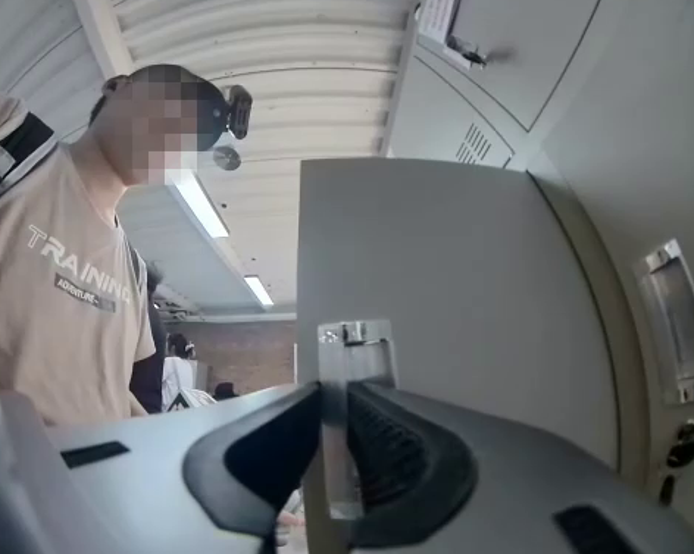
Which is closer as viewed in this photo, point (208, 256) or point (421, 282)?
point (421, 282)

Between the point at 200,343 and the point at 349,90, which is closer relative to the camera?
the point at 349,90

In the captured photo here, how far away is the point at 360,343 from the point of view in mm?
115

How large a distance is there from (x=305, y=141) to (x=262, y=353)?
439.3 cm

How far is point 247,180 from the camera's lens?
6.195 ft

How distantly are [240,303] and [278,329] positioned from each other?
1050 millimetres

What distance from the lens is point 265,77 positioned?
1119 millimetres

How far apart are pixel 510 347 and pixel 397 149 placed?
2.074 feet

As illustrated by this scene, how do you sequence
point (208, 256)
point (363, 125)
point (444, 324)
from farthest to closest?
point (208, 256) > point (363, 125) > point (444, 324)

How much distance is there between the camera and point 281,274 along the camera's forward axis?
3.683 meters

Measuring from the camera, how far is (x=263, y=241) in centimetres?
280.9

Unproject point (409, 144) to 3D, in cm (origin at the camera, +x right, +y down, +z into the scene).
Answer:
(16.3, -33.8, 50.9)

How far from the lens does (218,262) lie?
310.4 cm

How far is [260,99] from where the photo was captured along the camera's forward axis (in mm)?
1250

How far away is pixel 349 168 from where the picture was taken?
0.148m

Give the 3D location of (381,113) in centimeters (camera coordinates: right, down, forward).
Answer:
(28.0, -125.8, 147.7)

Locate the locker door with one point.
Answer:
(449, 265)

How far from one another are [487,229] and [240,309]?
5.345m
